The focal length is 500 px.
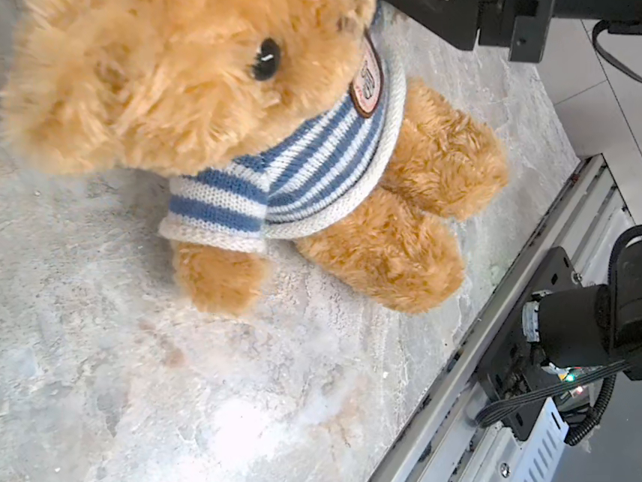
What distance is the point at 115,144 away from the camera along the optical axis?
0.144 m

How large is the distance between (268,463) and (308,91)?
0.202m

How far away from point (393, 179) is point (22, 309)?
207 millimetres

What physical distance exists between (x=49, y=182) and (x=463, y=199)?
22.7 cm

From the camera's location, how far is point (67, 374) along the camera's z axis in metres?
0.225

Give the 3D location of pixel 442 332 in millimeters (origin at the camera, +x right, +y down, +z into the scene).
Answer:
(95, 68, 404)

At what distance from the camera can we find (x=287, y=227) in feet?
0.870

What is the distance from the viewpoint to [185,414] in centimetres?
25.7

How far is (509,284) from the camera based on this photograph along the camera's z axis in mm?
475

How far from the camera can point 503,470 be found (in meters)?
0.402

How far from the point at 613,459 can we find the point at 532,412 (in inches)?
6.22

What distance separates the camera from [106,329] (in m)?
0.241

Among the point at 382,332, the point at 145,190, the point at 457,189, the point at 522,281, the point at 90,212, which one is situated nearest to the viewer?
the point at 90,212

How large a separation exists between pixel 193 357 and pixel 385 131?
0.149 m

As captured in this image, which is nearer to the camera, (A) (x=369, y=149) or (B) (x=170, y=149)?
(B) (x=170, y=149)

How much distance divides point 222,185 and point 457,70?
1.202 ft

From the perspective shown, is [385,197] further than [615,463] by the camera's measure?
No

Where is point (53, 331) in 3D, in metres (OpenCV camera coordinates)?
(-0.123, 0.039, 0.226)

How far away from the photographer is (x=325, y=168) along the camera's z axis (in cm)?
24.0

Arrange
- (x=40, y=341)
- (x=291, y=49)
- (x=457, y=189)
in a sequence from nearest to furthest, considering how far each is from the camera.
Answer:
(x=291, y=49)
(x=40, y=341)
(x=457, y=189)

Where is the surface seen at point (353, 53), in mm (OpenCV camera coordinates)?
(10, -58, 166)

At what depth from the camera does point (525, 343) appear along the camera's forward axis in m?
0.450

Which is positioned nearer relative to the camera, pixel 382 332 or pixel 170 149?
pixel 170 149
